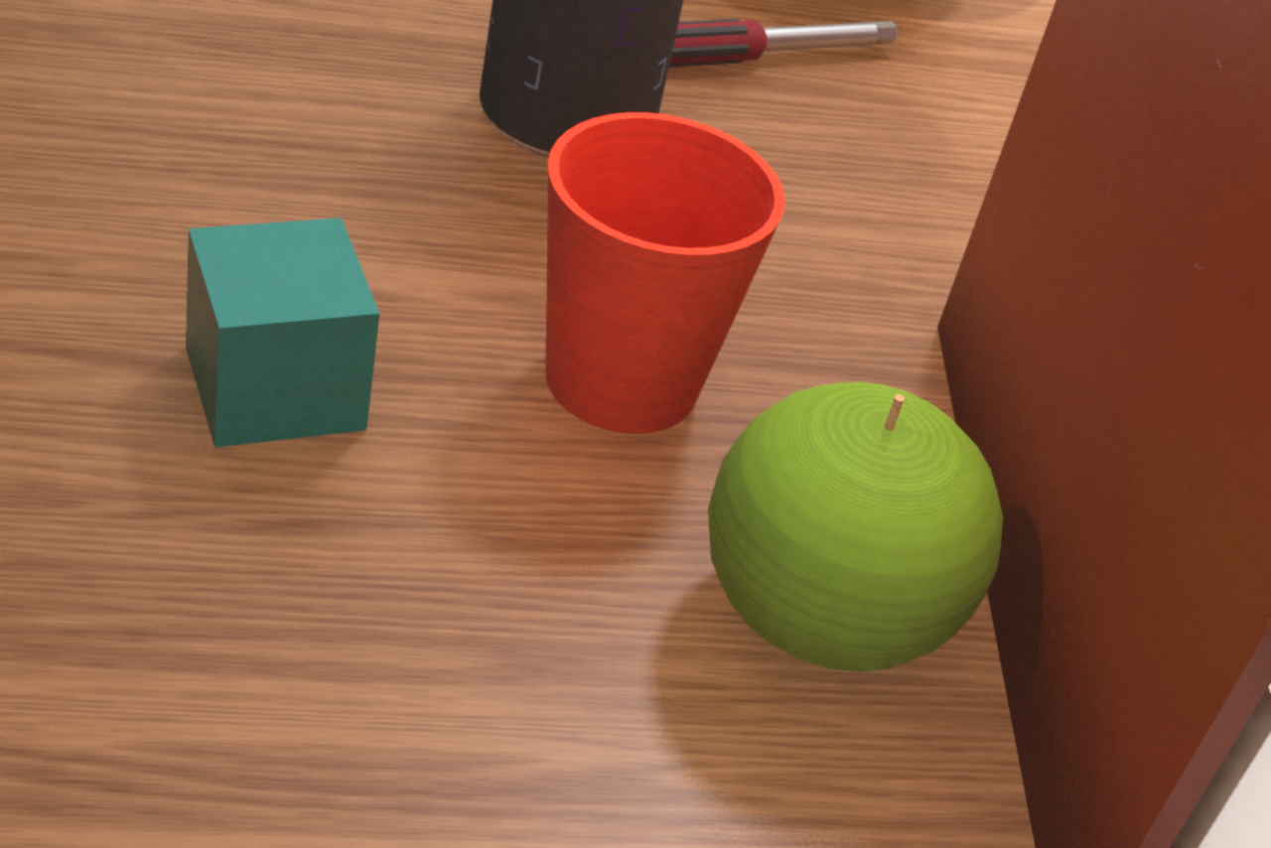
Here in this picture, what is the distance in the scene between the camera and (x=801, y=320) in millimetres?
638

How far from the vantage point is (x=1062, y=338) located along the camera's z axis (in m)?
0.52

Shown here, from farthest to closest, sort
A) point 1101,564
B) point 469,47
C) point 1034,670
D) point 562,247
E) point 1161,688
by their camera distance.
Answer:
point 469,47 > point 562,247 > point 1034,670 > point 1101,564 > point 1161,688

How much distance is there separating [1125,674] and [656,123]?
0.22 meters

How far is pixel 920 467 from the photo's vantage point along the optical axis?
0.48 m

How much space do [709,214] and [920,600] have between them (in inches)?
6.14

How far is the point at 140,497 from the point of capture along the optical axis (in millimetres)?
526

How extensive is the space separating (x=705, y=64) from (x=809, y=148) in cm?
6.0

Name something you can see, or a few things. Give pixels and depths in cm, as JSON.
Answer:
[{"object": "cup", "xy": [638, 294], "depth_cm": 53.5}]

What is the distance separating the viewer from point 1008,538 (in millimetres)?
544

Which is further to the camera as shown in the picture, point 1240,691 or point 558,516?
point 558,516

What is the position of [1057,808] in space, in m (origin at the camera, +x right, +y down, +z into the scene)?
(0.106, 0.097, 0.479)

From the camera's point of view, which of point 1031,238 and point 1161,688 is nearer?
point 1161,688

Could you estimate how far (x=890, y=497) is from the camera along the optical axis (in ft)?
1.57

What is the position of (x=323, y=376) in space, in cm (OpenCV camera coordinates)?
(-8.9, -1.3, 54.1)

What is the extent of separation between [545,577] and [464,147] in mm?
208

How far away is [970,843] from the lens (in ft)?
1.60

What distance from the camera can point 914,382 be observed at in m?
0.62
